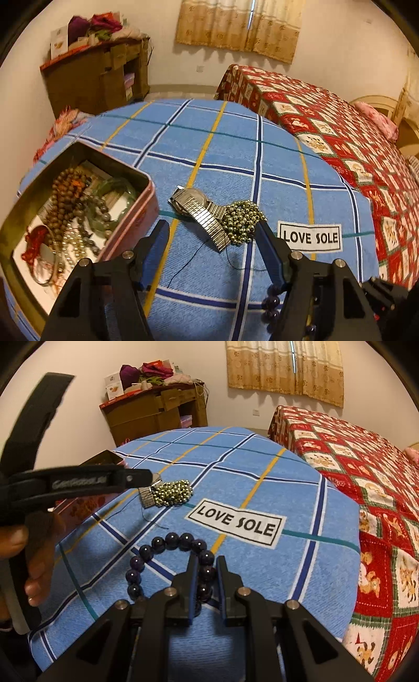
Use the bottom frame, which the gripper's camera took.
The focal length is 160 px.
- the gold beads at <174, 493>/pixel <106, 408> farther from lens: pixel <106, 408>
- pixel <326, 489> camera depth (m): 0.135
- depth at pixel <252, 592> (m): 0.077
- camera-to-pixel <269, 609> distance (m): 0.068
